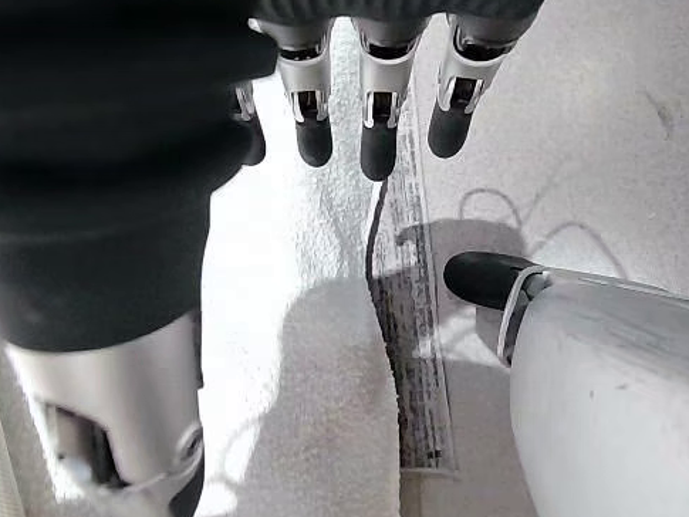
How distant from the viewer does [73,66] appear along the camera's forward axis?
59 mm

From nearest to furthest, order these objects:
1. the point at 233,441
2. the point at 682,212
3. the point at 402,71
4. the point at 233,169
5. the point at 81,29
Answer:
the point at 81,29
the point at 233,169
the point at 402,71
the point at 233,441
the point at 682,212

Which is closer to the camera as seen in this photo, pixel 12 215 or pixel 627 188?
pixel 12 215

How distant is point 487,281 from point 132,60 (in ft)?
1.876

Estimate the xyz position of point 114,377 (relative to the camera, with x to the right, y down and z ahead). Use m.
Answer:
(-0.045, 0.023, 0.085)

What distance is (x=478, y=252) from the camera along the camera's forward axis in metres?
0.620

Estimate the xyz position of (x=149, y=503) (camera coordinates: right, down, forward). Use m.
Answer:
(-0.045, 0.056, 0.100)

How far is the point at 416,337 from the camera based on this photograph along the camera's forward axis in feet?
2.067

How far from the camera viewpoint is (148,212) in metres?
0.074

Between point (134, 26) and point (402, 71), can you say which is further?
point (402, 71)

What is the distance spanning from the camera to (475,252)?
2.038ft

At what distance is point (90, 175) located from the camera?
0.067 meters

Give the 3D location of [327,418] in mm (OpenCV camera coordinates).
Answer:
(-16, 151, 420)

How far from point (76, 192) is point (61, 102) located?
0.042ft

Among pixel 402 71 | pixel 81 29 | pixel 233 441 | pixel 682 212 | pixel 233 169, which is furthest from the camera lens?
pixel 682 212

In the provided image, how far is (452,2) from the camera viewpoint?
98 millimetres

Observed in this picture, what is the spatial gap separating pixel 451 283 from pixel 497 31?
513 mm

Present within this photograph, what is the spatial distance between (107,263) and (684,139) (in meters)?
0.694

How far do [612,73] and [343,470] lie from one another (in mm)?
574

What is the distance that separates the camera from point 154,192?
0.073 metres

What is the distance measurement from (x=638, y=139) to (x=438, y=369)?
1.247ft

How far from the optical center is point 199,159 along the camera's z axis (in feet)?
0.254
